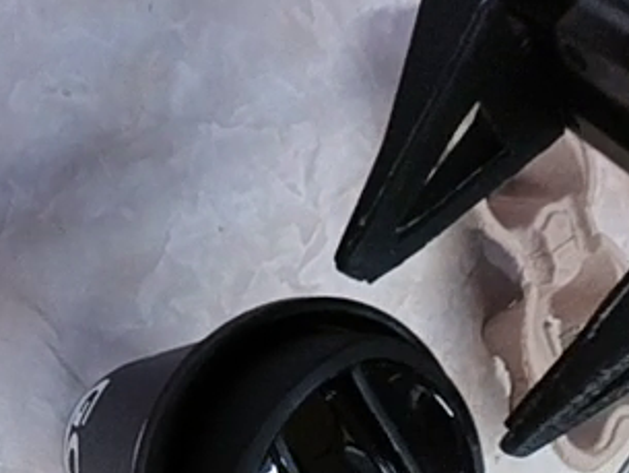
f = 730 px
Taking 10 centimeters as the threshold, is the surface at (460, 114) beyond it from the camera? yes
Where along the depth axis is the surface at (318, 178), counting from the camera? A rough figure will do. 31 centimeters
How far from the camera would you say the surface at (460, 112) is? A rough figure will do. 17 centimeters
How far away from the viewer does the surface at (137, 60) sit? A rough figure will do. 27 centimeters
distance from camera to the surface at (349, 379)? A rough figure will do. 15 centimeters
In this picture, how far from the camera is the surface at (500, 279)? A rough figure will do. 36 centimeters
